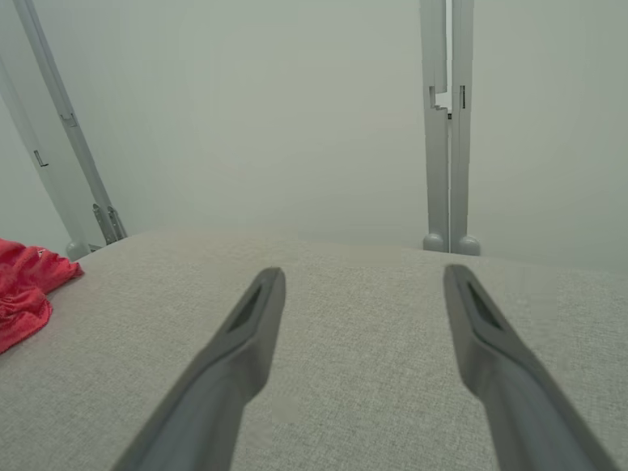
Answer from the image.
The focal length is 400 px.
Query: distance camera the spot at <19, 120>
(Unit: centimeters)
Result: 88.4 cm
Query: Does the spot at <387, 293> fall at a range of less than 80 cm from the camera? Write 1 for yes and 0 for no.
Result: 1
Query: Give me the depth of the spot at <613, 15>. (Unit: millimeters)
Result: 474 mm
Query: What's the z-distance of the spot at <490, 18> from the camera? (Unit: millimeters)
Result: 551 mm
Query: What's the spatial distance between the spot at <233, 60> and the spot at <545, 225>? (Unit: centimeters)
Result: 66.4 cm
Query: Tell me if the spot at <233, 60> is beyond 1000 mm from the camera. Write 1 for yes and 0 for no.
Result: 0
